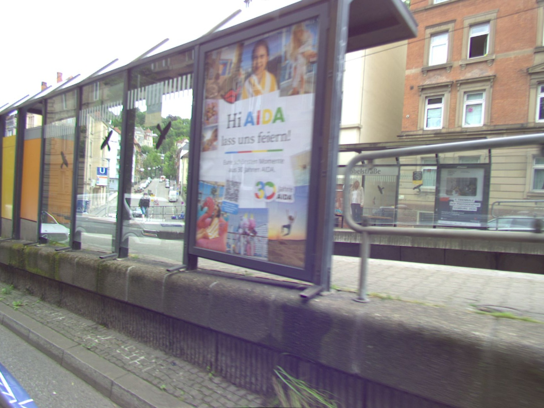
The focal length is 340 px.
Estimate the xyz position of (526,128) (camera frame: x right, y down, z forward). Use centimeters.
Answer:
(118, -34, 159)

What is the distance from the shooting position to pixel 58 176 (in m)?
5.49

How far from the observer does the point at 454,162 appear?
6.24 feet

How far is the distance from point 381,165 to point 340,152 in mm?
276

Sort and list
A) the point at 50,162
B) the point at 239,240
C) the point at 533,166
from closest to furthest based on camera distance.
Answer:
the point at 533,166
the point at 50,162
the point at 239,240

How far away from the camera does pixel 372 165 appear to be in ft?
6.75

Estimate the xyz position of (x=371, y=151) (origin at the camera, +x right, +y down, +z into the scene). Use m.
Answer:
(0.60, -0.31, 2.05)

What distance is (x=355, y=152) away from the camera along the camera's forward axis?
210 cm

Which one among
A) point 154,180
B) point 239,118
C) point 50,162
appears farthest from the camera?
point 154,180

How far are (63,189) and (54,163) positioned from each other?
42cm

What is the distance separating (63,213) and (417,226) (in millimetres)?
4995

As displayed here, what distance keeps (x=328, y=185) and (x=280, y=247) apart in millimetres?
10849

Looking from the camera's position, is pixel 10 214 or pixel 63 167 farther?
pixel 10 214

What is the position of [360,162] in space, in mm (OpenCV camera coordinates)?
(551, -251, 2122)

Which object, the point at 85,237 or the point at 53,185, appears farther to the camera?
the point at 85,237

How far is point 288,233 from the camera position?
11738mm

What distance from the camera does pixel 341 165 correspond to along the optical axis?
6.88 feet

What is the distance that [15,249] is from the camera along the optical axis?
517 cm

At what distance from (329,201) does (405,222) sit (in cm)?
45

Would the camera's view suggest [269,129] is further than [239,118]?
No

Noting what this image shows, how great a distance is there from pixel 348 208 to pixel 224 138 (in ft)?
4.05

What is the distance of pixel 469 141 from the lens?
5.69ft

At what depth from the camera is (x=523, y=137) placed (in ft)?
5.28
